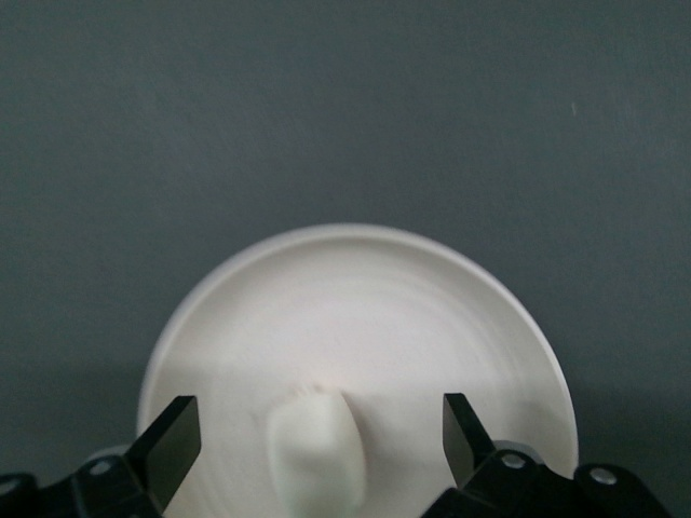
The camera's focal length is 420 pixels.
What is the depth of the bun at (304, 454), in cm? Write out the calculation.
Actual size: about 5.0 cm
Edges: (267, 454), (364, 454)
Apparent size = 364 - 267 = 97 px
Distance from the camera = focal length * actual size / apparent size = 420 * 5.0 / 97 = 21.6 cm
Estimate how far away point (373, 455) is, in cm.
21.5
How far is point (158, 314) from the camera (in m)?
0.226
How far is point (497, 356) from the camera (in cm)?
20.3
